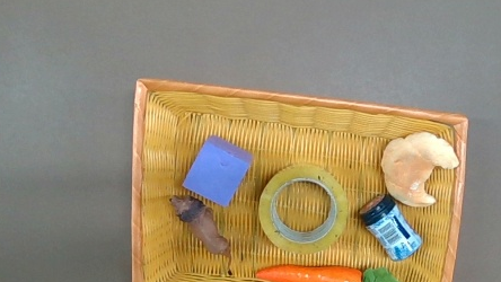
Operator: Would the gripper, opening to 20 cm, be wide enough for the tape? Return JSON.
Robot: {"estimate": true}
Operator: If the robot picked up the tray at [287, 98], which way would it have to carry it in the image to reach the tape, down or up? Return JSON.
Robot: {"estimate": "down"}
